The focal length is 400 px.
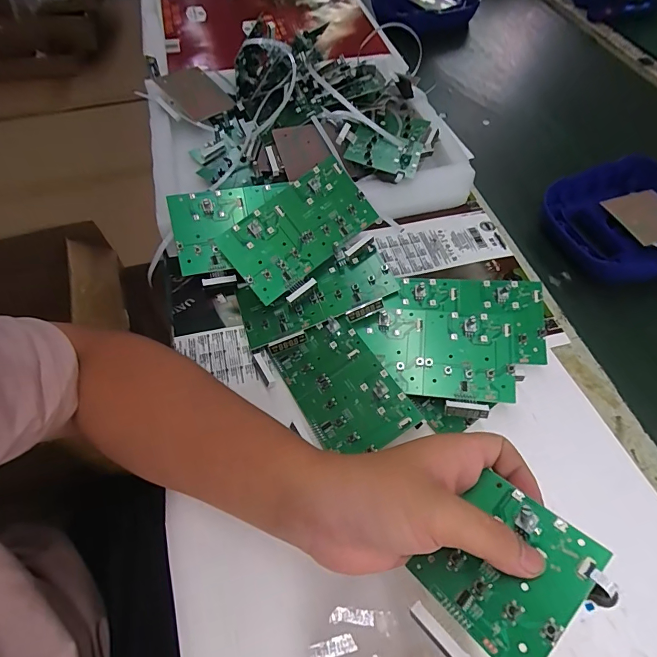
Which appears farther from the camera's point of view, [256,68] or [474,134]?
[474,134]

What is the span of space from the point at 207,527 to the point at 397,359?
0.20 metres

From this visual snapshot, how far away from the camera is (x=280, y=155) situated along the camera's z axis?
46.6 cm

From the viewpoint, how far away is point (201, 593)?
28.6 centimetres

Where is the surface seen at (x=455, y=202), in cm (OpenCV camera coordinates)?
(15.3, -15.1, 48.6)

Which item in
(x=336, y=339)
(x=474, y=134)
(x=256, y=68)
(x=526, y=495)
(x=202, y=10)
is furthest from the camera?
(x=202, y=10)

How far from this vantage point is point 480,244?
46.1 cm

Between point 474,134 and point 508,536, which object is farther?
point 474,134

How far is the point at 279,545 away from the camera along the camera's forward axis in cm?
30.1

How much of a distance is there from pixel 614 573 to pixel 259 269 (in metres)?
0.38

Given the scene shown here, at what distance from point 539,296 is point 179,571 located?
14.72 inches

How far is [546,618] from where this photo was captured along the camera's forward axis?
20.1cm

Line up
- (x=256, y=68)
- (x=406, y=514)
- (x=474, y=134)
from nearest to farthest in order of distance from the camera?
1. (x=406, y=514)
2. (x=256, y=68)
3. (x=474, y=134)

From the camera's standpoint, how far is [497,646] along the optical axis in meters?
0.20

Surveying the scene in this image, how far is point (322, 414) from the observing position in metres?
0.34

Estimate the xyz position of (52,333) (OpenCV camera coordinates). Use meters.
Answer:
(-0.202, 0.004, 0.295)

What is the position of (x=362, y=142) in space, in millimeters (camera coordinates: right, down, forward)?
(39, -210, 458)

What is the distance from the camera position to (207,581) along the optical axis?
0.952 feet

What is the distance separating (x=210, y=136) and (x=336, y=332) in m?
0.33

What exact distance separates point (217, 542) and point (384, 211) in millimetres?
367

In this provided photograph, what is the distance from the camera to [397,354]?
36.4cm

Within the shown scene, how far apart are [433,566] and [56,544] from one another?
0.38 m

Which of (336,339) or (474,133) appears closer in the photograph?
(336,339)
